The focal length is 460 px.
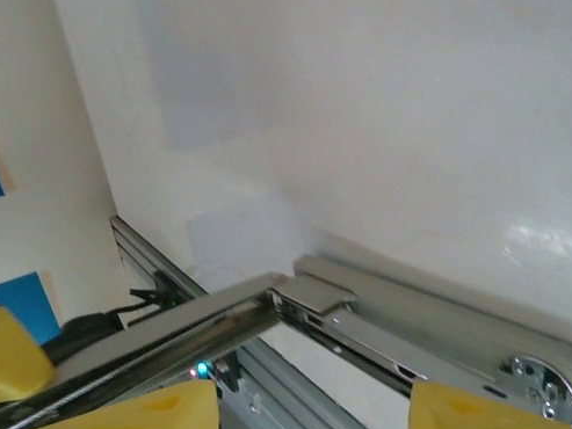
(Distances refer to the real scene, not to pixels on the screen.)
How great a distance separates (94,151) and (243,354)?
444 millimetres

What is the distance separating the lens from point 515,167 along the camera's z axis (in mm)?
138

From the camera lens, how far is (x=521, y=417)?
70 millimetres

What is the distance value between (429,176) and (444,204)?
12 mm

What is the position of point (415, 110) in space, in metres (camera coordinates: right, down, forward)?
(0.047, -0.037, 0.164)

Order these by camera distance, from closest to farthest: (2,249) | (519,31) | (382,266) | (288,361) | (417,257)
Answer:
(519,31)
(417,257)
(382,266)
(288,361)
(2,249)

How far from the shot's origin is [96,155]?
71.5cm

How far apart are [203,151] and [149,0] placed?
4.45 inches

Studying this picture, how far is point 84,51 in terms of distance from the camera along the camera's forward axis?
545 millimetres

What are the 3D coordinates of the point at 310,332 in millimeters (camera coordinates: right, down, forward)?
(12, 57, 216)

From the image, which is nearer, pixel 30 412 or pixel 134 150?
pixel 30 412

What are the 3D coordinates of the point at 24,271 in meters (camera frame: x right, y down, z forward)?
(-0.389, 0.086, 0.690)

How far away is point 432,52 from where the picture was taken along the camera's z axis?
15.1 centimetres

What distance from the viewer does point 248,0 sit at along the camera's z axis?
0.231 meters

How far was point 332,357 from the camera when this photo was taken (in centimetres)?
27.5

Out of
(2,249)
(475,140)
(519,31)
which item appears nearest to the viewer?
(519,31)

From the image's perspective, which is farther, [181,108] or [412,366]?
[181,108]

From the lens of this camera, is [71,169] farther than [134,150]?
Yes

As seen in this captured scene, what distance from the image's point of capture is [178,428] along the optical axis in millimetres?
69

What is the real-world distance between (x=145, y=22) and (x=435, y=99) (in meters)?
0.277

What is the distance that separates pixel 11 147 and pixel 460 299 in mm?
661

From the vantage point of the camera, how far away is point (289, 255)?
280mm

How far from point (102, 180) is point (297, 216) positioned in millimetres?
557
